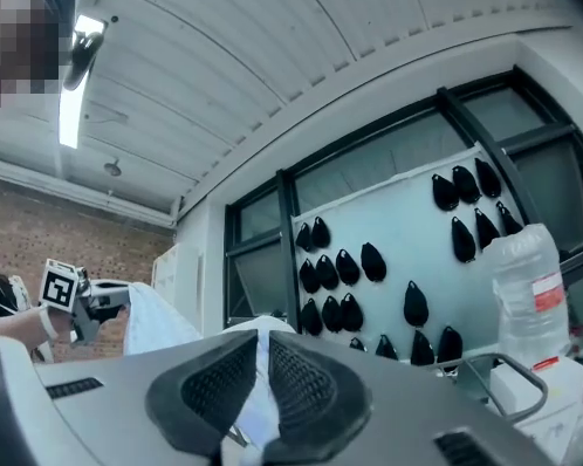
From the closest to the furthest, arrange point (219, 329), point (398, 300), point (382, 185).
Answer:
point (398, 300) → point (382, 185) → point (219, 329)

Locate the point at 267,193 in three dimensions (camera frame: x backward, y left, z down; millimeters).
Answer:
(-2156, 290, -488)

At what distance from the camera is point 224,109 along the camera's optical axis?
1417 mm

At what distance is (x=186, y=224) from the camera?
97.30 inches

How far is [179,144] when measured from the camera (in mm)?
1633

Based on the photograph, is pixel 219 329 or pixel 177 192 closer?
pixel 219 329

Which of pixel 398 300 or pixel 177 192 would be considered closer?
pixel 398 300

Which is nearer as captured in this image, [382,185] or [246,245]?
[382,185]

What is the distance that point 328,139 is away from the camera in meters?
1.582

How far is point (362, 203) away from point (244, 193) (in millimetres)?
1438

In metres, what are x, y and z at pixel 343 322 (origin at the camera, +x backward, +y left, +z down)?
(-1.136, -0.374, 0.611)

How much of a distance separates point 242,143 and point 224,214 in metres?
0.965

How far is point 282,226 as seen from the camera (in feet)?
5.332

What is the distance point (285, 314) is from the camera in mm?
1740

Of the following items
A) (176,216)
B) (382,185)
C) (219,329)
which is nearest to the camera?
(382,185)

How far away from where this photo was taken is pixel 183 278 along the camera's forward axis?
154.8cm

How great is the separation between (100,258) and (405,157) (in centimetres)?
363.7

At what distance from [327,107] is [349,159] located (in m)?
0.515

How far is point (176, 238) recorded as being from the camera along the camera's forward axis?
262.5 cm

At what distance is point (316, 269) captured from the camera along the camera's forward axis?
1362 mm

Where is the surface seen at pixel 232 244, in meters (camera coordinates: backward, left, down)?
(-2.183, 0.758, 0.139)

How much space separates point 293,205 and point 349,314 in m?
1.134

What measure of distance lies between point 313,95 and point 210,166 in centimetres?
144.6
